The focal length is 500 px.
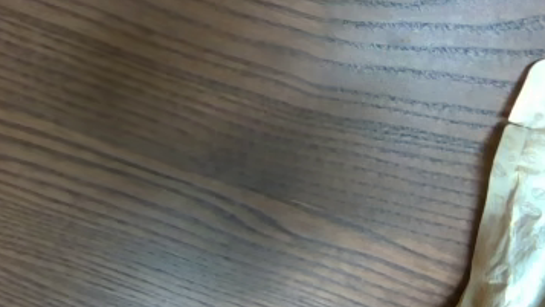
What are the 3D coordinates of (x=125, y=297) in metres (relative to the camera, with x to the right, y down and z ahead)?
(-0.069, 0.068, 0.229)

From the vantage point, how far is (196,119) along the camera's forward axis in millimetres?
208

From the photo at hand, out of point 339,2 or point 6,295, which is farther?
point 6,295

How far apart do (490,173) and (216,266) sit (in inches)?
4.94

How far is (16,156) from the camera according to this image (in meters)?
0.214

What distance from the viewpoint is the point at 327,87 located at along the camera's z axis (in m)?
0.203

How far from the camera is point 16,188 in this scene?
0.218 meters

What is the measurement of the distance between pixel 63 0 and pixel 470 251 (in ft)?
0.657

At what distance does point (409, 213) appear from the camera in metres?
0.214

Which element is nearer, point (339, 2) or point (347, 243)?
point (339, 2)

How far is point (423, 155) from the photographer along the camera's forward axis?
20.8 cm

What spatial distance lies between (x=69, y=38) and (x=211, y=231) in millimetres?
99

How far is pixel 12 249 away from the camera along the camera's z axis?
225 mm

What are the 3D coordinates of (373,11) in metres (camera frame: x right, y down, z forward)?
(0.039, -0.054, 0.195)

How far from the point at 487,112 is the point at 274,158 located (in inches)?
3.49

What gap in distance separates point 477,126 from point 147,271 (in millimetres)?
157

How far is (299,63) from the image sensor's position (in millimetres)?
201

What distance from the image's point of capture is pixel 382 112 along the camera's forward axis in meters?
0.204

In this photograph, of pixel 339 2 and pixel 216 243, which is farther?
pixel 216 243

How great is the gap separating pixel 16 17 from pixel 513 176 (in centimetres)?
21.0

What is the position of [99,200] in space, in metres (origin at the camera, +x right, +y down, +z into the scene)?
(-0.077, 0.021, 0.218)
